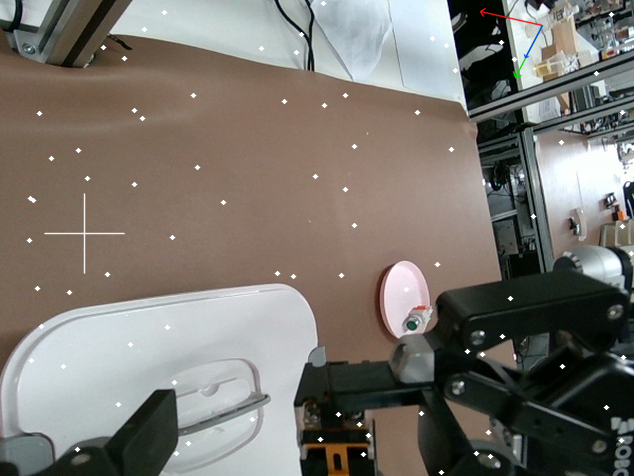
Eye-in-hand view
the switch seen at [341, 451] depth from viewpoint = 15.7 centimetres
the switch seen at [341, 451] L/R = Right
